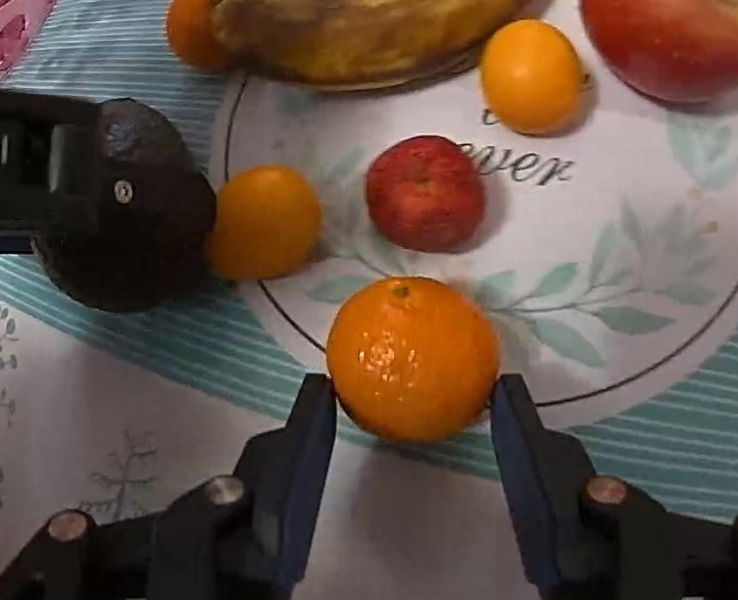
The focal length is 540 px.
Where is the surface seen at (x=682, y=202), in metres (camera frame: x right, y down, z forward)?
(0.096, -0.028, 0.141)

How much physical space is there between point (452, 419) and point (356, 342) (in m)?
0.026

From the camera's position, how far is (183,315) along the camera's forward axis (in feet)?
0.548

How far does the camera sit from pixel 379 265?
0.157 m

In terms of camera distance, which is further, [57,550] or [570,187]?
[570,187]

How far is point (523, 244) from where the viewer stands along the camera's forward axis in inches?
5.88

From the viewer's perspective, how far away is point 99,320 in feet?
0.573

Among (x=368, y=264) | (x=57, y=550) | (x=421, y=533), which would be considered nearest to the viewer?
(x=57, y=550)

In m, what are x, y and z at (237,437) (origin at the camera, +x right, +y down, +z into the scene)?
(-0.039, 0.041, 0.153)

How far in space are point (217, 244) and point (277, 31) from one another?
6.8 centimetres

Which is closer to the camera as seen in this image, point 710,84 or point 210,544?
point 210,544

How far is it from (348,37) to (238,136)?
5.8cm

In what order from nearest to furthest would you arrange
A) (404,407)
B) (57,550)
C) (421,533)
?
(57,550) → (404,407) → (421,533)

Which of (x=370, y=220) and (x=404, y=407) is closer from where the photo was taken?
(x=404, y=407)

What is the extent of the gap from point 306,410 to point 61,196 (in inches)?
2.42

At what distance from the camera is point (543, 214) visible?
0.150 m

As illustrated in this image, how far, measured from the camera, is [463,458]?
0.138 m

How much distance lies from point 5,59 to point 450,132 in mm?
206

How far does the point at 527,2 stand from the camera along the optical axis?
0.517 ft

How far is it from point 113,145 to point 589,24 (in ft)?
0.477

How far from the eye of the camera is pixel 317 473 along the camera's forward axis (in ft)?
0.340

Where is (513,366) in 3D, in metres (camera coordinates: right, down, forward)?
(0.039, 0.019, 0.141)

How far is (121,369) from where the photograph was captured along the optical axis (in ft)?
0.549
